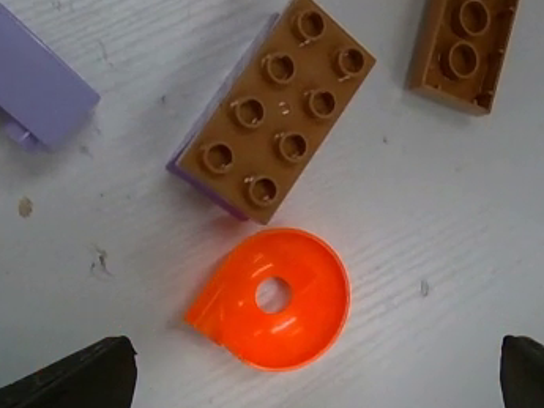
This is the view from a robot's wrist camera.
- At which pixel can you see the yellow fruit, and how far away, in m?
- I don't see any yellow fruit in this image.
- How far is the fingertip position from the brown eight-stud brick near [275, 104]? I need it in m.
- About 0.077 m.
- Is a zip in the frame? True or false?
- False.
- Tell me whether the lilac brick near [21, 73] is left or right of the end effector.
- Left.
